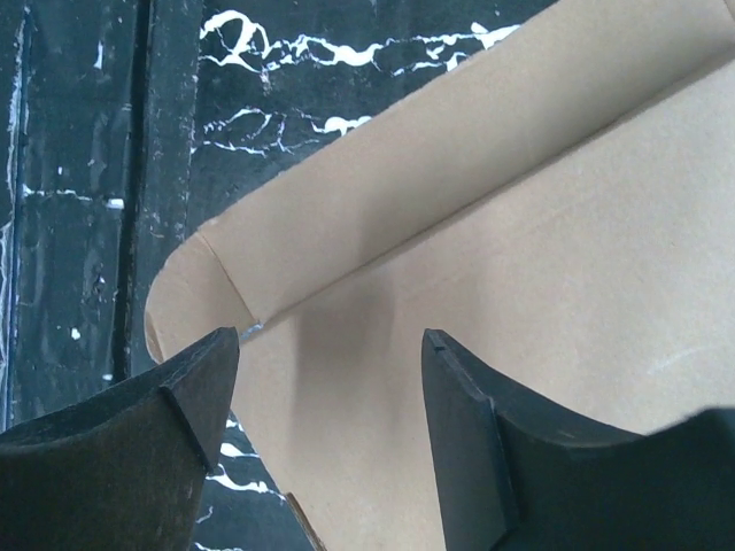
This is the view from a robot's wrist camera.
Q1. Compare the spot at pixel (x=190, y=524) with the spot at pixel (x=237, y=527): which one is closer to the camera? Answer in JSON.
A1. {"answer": "spot at pixel (x=190, y=524)"}

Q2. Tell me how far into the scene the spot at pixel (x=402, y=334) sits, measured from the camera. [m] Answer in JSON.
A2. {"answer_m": 0.184}

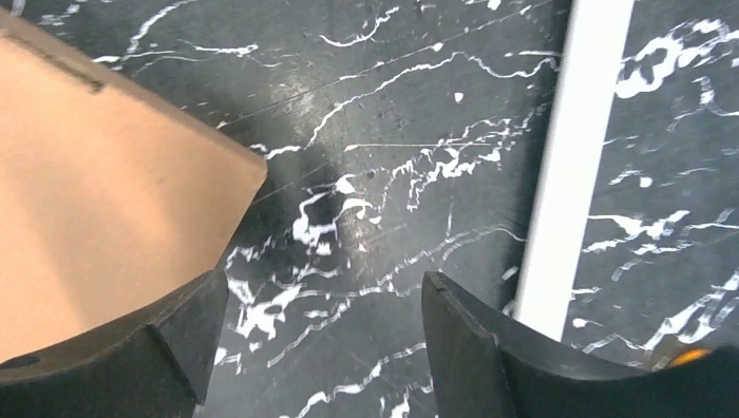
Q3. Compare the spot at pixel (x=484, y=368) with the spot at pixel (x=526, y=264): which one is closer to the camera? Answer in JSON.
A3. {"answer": "spot at pixel (x=484, y=368)"}

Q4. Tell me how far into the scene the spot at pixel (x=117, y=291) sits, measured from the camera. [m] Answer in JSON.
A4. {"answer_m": 0.158}

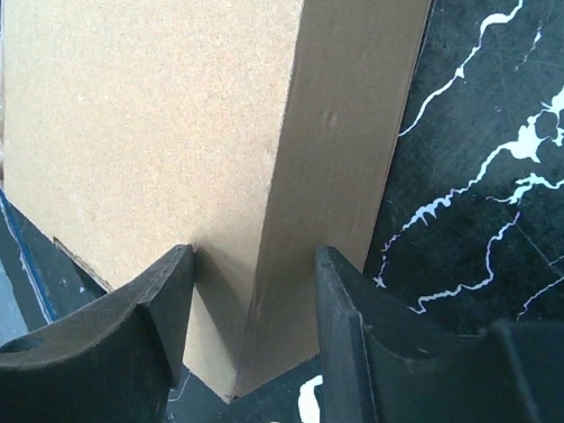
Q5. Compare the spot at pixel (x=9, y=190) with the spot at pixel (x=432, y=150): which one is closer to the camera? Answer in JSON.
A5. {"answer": "spot at pixel (x=432, y=150)"}

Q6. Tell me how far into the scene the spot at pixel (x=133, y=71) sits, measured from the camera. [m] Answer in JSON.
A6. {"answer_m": 0.156}

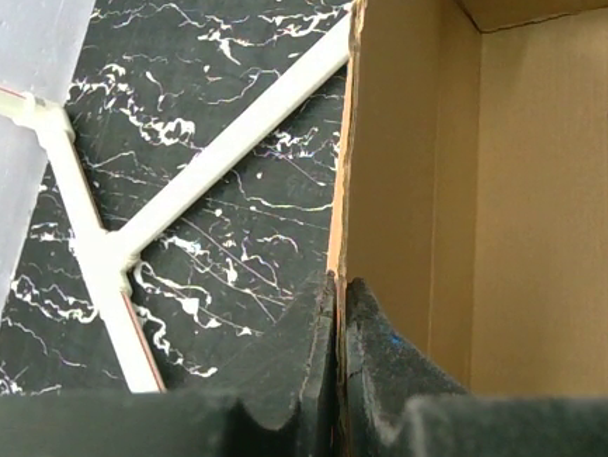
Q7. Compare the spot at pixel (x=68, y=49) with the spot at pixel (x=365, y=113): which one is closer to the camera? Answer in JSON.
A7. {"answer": "spot at pixel (x=365, y=113)"}

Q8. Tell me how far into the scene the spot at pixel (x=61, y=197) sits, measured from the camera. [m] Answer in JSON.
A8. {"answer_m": 0.638}

